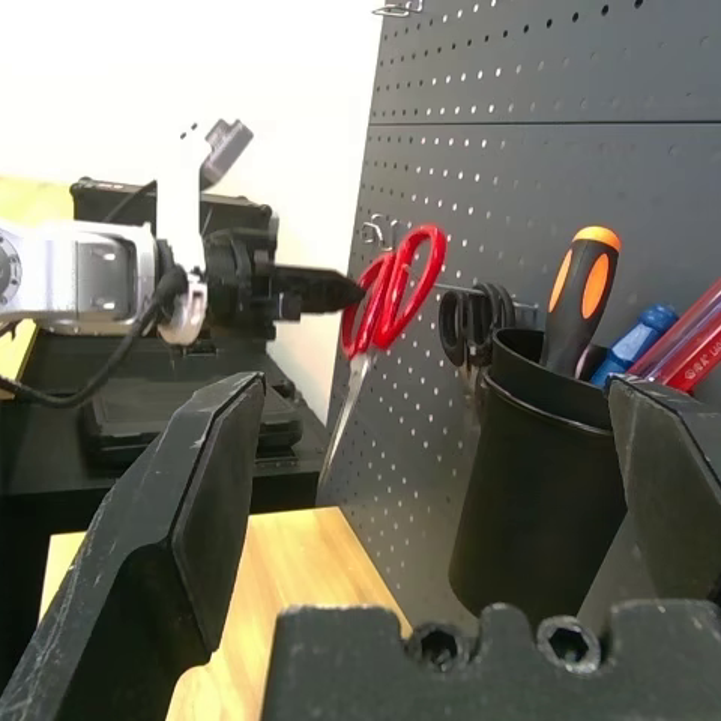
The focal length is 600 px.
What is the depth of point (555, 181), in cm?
36.6
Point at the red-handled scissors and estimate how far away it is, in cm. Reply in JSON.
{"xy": [385, 281], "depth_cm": 35.8}
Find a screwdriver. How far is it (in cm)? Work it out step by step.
Location: (585, 277)
Opposite edges: (553, 291), (604, 308)
Span in the image = √((604 − 553)² + (308 − 291)²) = 54 px
Physical span ≈ 2.4 cm
Distance from the camera = focal length × physical span ÷ span in the image = 600 × 2.4 ÷ 54 = 26.7 cm
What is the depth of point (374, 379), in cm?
59.8
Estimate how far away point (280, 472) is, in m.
0.953
